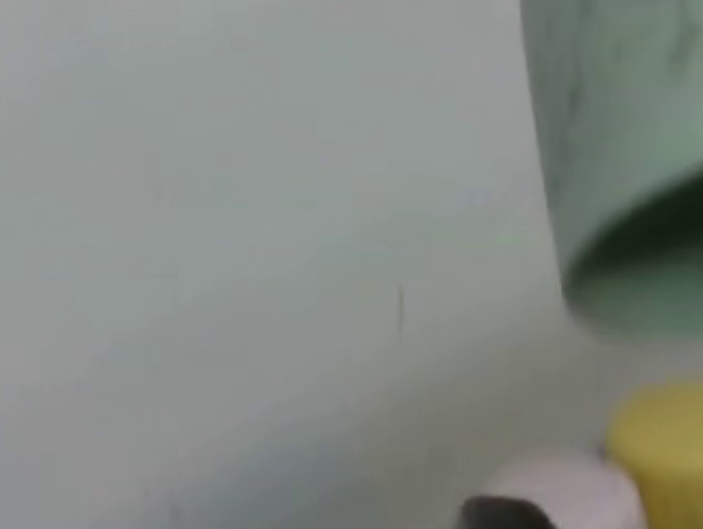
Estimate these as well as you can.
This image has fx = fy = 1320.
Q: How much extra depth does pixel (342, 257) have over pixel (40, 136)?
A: 11.3 cm
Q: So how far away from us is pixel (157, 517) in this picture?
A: 64.4 cm
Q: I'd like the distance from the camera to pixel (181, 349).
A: 62.9 cm
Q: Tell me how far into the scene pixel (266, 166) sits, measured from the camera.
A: 63.4 cm
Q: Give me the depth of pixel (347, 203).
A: 66.7 cm
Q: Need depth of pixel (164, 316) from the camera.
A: 61.9 cm
